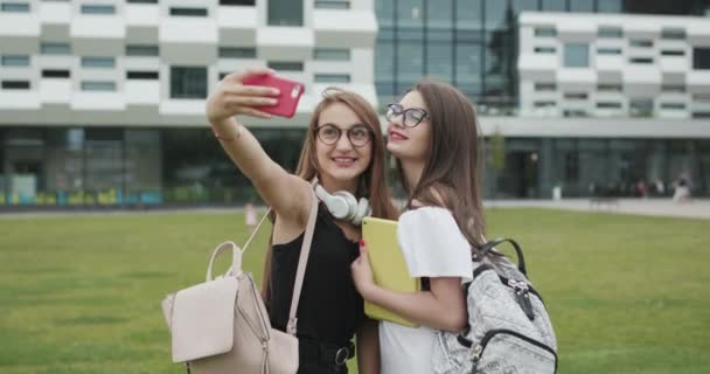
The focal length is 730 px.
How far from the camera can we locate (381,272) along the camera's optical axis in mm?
2830

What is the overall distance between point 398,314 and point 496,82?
4756 cm

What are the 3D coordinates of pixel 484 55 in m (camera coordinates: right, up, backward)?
(8.55, 8.70, -48.50)

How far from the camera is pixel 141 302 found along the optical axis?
10.4m

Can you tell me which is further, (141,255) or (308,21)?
(308,21)

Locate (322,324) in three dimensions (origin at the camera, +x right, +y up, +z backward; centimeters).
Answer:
(-13, -54, -287)

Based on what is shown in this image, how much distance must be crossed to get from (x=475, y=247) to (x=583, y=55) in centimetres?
4913

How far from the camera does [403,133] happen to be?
2887mm

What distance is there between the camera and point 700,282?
39.4 feet

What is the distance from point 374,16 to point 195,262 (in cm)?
3165

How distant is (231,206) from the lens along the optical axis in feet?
142

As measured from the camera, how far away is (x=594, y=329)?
842cm

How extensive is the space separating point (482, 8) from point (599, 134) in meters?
11.3

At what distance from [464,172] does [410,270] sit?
0.49m

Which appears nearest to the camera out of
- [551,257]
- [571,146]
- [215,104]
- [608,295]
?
[215,104]

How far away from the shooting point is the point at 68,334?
8.37 metres

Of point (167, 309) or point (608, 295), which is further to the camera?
point (608, 295)

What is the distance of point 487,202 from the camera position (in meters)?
46.3

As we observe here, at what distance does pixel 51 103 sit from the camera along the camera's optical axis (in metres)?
40.0

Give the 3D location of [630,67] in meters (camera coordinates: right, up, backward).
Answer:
(18.33, 7.98, -48.78)

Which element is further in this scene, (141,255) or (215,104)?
(141,255)

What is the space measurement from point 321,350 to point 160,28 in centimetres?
4062

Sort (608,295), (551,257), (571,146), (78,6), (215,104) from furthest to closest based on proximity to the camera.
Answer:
(571,146) → (78,6) → (551,257) → (608,295) → (215,104)
